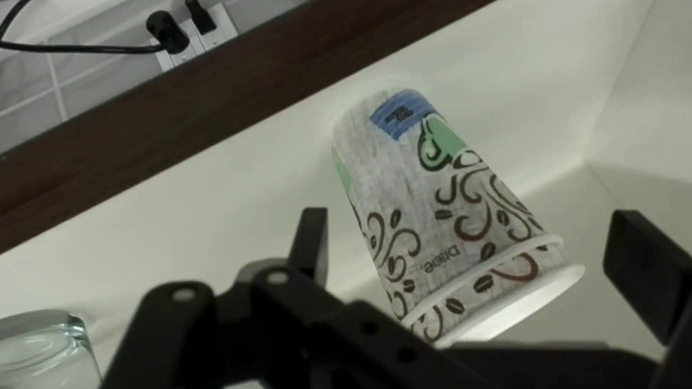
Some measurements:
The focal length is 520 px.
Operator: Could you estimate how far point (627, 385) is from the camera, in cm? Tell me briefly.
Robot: Roughly 8.5 centimetres.
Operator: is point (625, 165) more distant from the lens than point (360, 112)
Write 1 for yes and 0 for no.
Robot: 1
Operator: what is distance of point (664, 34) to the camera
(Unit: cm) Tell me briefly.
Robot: Depth: 33.5 centimetres.
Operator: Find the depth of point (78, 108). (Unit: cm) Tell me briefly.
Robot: Around 73.1 centimetres.
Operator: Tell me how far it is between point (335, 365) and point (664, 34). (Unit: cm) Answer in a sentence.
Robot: I'd say 35.3 centimetres.
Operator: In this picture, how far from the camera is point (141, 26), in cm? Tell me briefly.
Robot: Roughly 77.7 centimetres.
